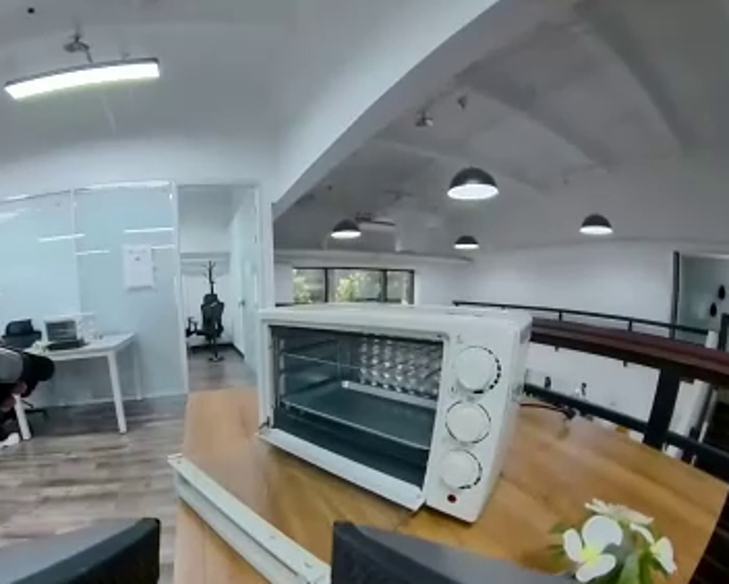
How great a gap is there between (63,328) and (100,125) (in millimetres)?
2403

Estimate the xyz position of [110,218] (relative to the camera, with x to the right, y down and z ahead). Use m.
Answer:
(-2.596, -0.960, 2.656)

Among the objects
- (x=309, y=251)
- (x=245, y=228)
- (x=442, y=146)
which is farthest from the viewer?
(x=309, y=251)

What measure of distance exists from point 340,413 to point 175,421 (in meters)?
2.44

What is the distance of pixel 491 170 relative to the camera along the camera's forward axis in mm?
5064

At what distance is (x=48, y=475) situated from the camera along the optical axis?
3.381 ft

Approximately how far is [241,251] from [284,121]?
1.77 metres

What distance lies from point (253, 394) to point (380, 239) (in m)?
5.85

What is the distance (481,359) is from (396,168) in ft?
16.80

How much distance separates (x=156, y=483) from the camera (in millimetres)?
1274

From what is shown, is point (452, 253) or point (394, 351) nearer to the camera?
point (394, 351)

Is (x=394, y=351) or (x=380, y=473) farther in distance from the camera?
(x=394, y=351)

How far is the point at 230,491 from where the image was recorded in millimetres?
381

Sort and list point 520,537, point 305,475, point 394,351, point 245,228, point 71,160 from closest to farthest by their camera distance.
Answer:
point 520,537, point 305,475, point 394,351, point 71,160, point 245,228

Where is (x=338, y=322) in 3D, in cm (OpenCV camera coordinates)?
(-3.7, 4.4, 46.8)

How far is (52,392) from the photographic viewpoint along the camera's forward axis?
2055 mm

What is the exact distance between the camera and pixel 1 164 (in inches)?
76.54

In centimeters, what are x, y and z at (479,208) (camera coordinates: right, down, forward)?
(216.9, -158.1, 618.7)

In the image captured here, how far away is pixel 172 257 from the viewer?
3003 millimetres

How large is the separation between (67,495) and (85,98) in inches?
154.74

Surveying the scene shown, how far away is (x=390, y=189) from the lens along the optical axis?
224.43 inches

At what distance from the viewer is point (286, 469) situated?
0.47 m

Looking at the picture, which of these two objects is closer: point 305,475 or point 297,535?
point 297,535
